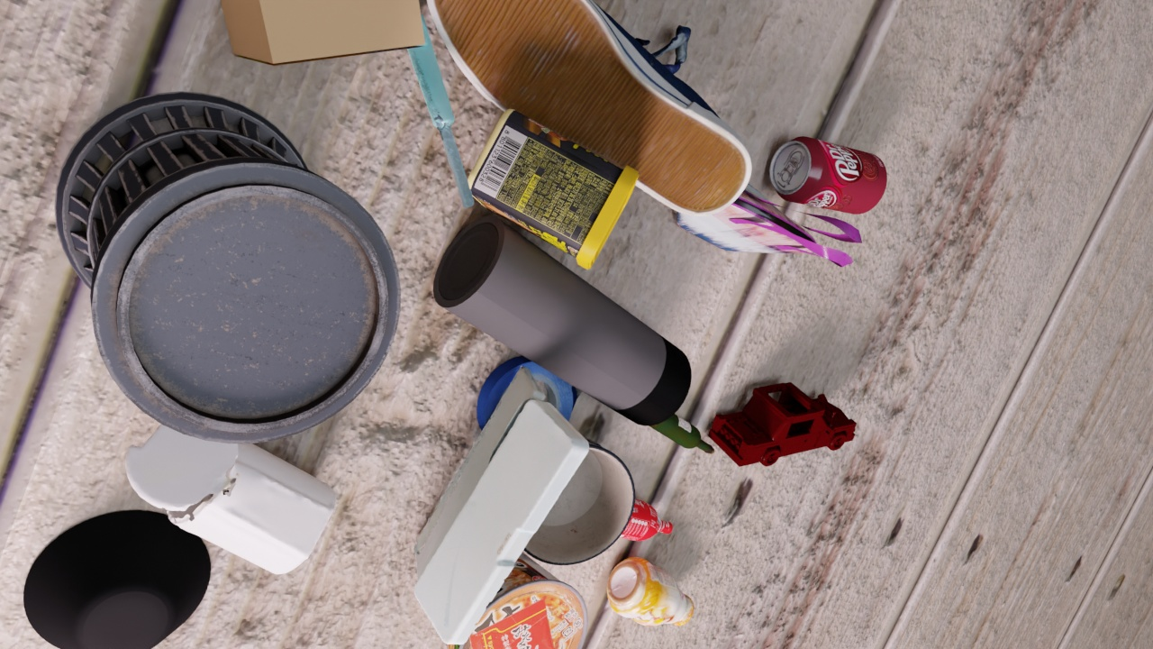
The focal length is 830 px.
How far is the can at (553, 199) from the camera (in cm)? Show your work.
Edge pixels: (481, 153), (615, 224)
Actual span across the view ≈ 11.4 cm
Span in the image = √((615 − 481)² + (224 − 153)²) = 152 px
Depth = focal length × actual span / span in the image = 830 × 11.4 / 152 = 62.2 cm
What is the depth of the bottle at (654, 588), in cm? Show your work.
Edge pixels: (610, 574), (688, 621)
Actual span across the view ≈ 9.9 cm
Span in the image = √((688 − 610)² + (621 − 574)²) = 91 px
Depth = focal length × actual span / span in the image = 830 × 9.9 / 91 = 90.3 cm
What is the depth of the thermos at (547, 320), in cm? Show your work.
Edge pixels: (446, 247), (685, 397)
Actual span across the view ≈ 24.2 cm
Span in the image = √((685 − 446)² + (397 − 247)²) = 282 px
Depth = focal length × actual span / span in the image = 830 × 24.2 / 282 = 71.2 cm
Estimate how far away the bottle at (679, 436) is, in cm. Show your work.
Edge pixels: (663, 421), (713, 452)
Actual span across the view ≈ 6.1 cm
Span in the image = √((713 − 663)² + (452 − 421)²) = 59 px
Depth = focal length × actual span / span in the image = 830 × 6.1 / 59 = 85.8 cm
